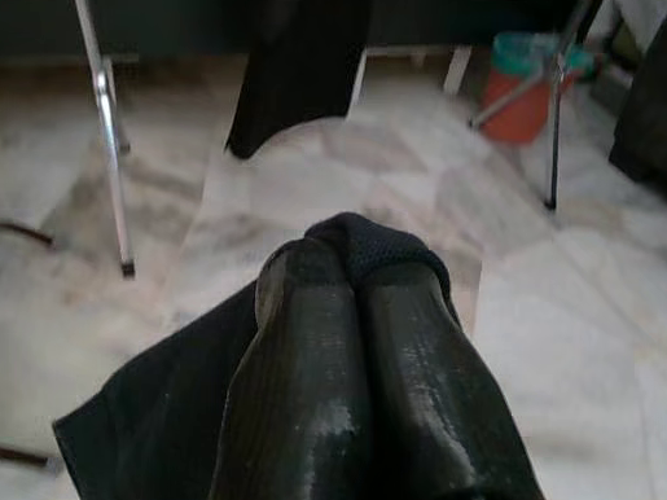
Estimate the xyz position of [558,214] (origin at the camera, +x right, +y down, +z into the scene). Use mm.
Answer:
(579, -93, 1383)

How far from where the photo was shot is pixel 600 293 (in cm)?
120.0

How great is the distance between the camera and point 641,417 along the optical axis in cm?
99.0

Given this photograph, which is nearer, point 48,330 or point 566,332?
point 48,330

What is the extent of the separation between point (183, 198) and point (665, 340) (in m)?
1.08

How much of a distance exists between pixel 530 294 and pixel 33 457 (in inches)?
38.06

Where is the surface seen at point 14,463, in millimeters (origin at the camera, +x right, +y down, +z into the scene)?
(-435, 291, 708)

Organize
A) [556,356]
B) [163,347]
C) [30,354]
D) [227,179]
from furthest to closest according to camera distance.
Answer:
[227,179] → [556,356] → [30,354] → [163,347]

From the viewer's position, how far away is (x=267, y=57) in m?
1.00

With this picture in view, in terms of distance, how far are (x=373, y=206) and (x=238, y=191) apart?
32.8 cm

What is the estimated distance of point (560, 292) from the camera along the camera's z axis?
3.868ft

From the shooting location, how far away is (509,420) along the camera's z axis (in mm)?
71

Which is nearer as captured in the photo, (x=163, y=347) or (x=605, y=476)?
(x=163, y=347)

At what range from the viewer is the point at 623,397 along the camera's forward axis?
1014 mm

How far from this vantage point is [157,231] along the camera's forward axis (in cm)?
112.0

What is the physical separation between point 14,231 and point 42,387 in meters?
0.31

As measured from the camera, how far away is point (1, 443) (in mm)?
776

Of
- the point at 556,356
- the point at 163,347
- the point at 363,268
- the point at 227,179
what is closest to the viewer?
the point at 363,268

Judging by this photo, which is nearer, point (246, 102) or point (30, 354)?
point (30, 354)

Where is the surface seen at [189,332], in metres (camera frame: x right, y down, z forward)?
(-0.041, 0.024, 0.151)

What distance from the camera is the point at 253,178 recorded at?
1297 millimetres

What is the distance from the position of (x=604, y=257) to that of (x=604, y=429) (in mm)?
478

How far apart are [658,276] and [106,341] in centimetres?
121.8
